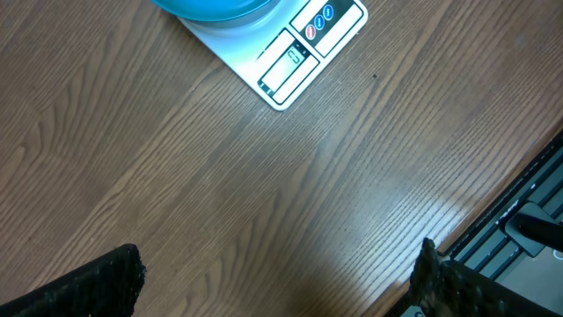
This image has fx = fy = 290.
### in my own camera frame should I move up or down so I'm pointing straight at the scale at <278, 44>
Up

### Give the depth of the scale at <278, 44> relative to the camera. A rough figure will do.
321 millimetres

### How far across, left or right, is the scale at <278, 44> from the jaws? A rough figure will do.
Left: 5 millimetres

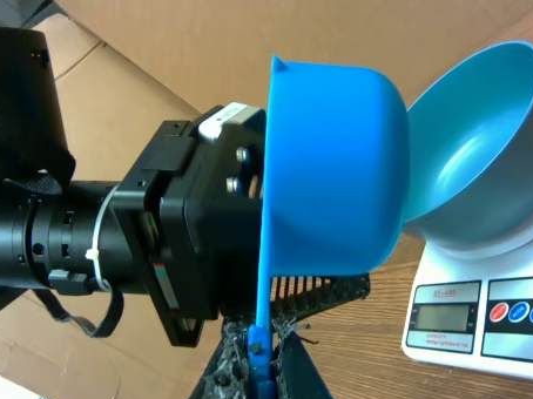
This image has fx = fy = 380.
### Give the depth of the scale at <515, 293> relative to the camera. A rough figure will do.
259 millimetres

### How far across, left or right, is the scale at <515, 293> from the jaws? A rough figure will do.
Right: 167 millimetres

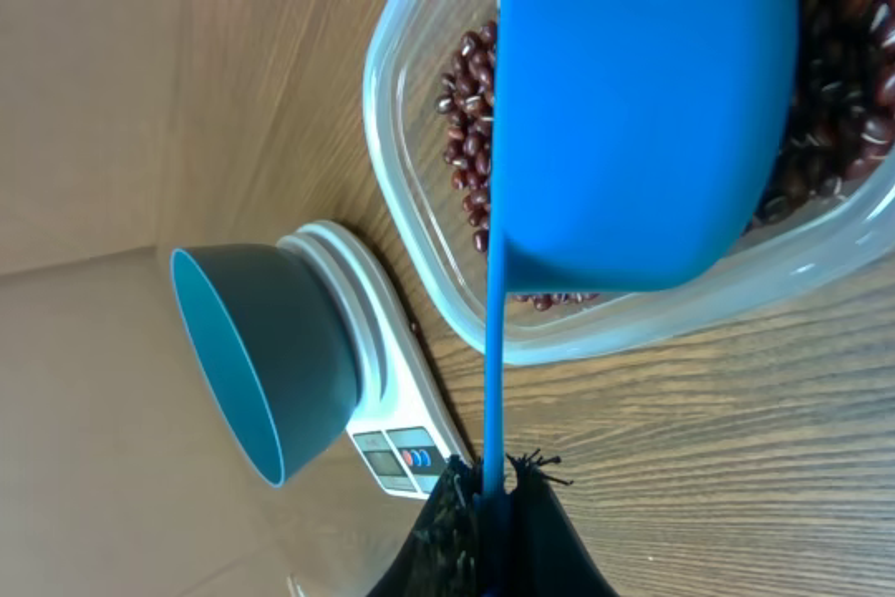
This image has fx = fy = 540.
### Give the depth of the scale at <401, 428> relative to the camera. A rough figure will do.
377 millimetres

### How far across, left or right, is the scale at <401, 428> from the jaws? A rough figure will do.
Left: 77 millimetres

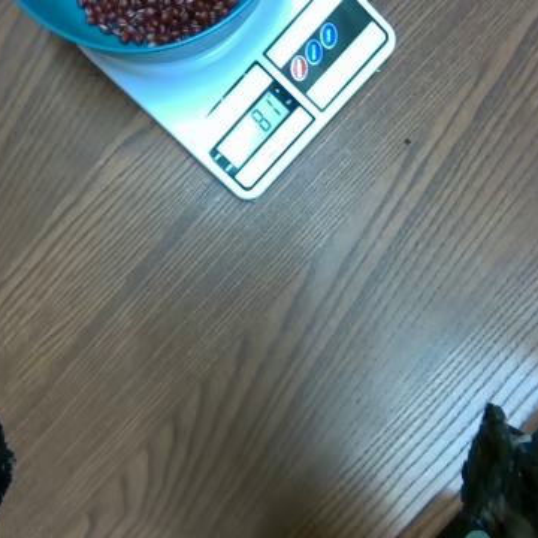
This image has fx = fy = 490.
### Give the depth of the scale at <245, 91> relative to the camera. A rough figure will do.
326 millimetres

